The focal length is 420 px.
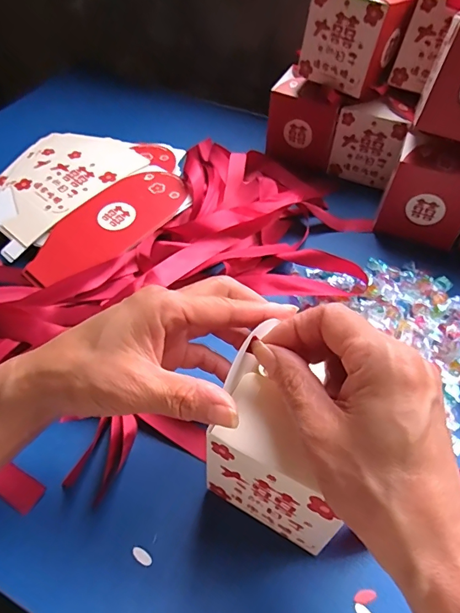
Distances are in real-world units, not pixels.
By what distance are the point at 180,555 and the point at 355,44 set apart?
0.473 m

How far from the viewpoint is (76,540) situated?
25.8 cm

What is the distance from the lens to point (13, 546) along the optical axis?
25.3cm

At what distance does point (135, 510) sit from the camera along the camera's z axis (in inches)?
10.74

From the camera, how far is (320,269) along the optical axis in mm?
413

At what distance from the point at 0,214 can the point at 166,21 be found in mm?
411

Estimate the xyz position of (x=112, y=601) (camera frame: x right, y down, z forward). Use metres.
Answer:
(-0.066, 0.166, 0.237)

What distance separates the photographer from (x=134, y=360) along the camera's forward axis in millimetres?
205

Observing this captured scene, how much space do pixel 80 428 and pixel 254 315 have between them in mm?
168

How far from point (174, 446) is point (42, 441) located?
0.091 meters

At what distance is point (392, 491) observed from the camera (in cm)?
15.6

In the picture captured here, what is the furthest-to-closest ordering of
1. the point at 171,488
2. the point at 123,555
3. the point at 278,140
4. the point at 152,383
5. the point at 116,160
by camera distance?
the point at 278,140 → the point at 116,160 → the point at 171,488 → the point at 123,555 → the point at 152,383

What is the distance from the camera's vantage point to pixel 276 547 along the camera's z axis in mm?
262

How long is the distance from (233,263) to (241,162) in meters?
0.135

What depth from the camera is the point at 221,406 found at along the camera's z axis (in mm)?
194

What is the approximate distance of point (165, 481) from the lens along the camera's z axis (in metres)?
0.289

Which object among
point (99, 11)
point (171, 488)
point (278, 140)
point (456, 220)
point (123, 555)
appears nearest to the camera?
point (123, 555)

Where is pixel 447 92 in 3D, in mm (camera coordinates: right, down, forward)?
(185, -182, 361)

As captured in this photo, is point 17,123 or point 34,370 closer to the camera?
point 34,370

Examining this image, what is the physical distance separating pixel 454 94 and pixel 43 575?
18.29 inches

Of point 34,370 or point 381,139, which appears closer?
point 34,370

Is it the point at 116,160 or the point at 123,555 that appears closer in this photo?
the point at 123,555

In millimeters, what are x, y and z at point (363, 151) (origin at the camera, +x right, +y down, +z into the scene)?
(154, -179, 490)
